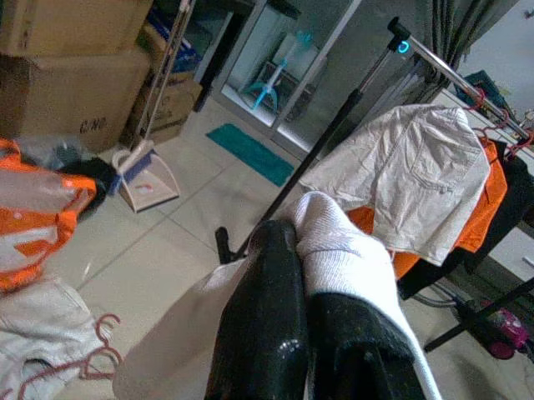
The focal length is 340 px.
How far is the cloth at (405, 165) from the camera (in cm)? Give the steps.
Actual size ≈ 41.0 cm
Endpoints: (358, 130), (471, 213)
Size in pixels = sqrt((471 - 358)^2 + (213 - 130)^2) = 140 px
Distance = focal length * actual size / size in pixels = 340 * 41.0 / 140 = 99.6 cm
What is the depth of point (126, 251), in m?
1.018
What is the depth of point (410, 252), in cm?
103.9
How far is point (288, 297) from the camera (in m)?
0.063
